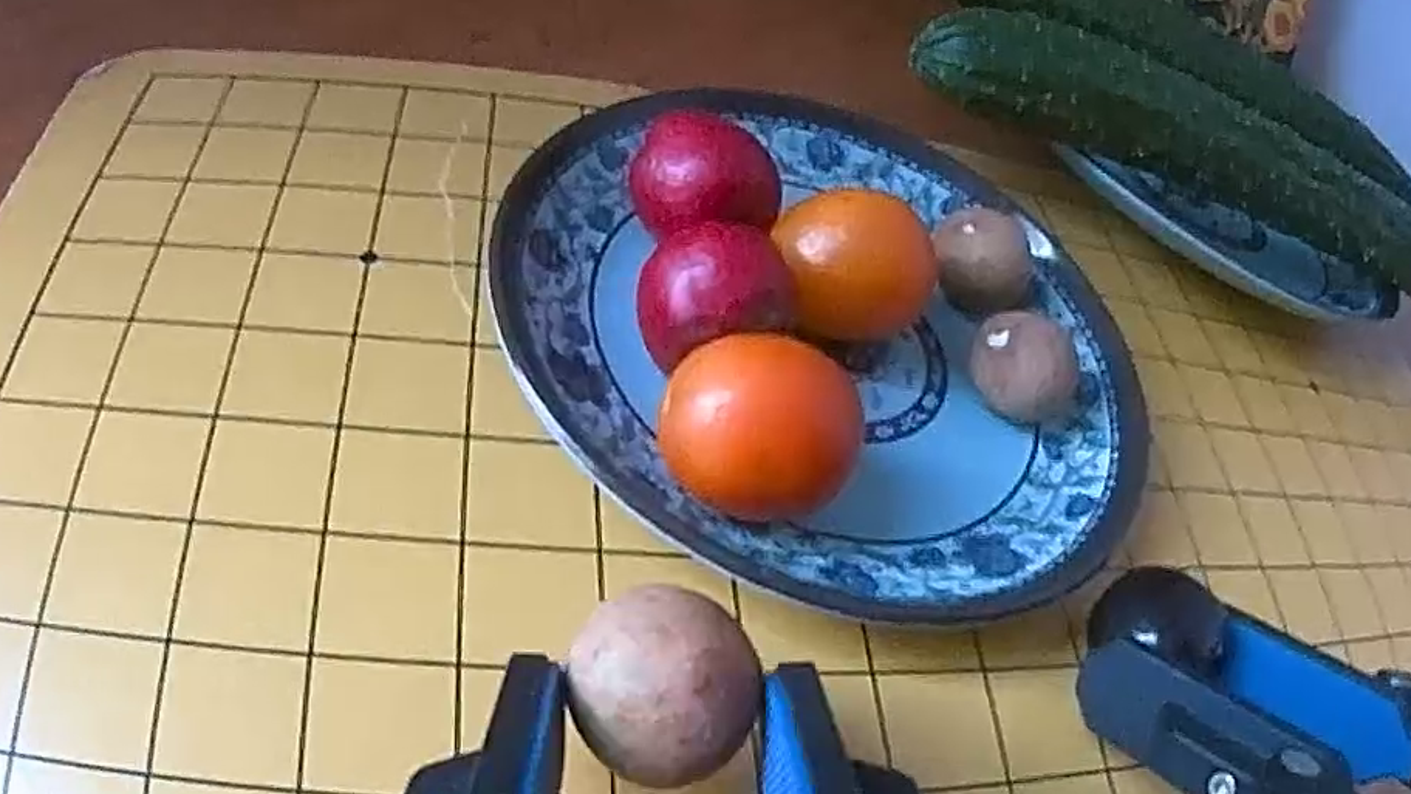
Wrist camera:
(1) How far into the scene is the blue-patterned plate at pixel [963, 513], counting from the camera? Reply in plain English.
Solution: Depth: 0.181 metres.
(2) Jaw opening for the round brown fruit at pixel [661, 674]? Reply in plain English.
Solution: About 0.025 metres across.
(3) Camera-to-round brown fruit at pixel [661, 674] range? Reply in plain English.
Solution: The round brown fruit at pixel [661, 674] sits about 0.111 metres away.
